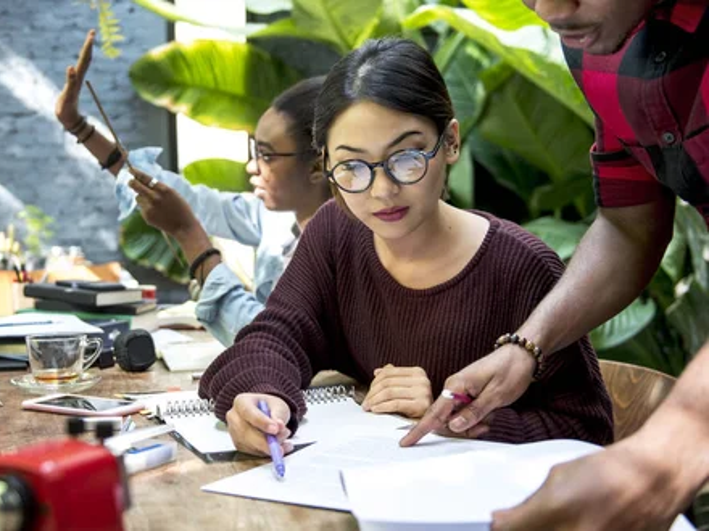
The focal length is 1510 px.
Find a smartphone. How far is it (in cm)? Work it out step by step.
Position in the image: (82, 406)
Edge pixels: (23, 403), (142, 407)
Apparent size = √((142 - 23)² + (407 - 403)²) = 119 px
Actual size ≈ 14.3 cm
Distance = focal length × actual size / apparent size = 1510 × 14.3 / 119 = 181.5 cm
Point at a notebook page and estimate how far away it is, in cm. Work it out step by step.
Position in the image: (327, 465)
Edge pixels: (205, 491), (498, 443)
Apparent size = √((498 - 205)² + (491 - 443)²) = 297 px
Actual size ≈ 29.7 cm
Distance = focal length × actual size / apparent size = 1510 × 29.7 / 297 = 151.0 cm
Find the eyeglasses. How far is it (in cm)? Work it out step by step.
Position in the image: (390, 166)
Edge pixels: (329, 179), (435, 155)
Apparent size = √((435 - 329)² + (179 - 155)²) = 109 px
Actual size ≈ 12.7 cm
Distance = focal length × actual size / apparent size = 1510 × 12.7 / 109 = 175.9 cm
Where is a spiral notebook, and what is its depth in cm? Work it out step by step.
Position in the image: (313, 425)
Edge pixels: (161, 419), (403, 419)
Apparent size = 403 - 161 = 242 px
Actual size ≈ 27.6 cm
Distance = focal length × actual size / apparent size = 1510 × 27.6 / 242 = 172.2 cm
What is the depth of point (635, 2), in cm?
149.2
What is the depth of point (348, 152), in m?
1.779
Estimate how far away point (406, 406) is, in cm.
170.2
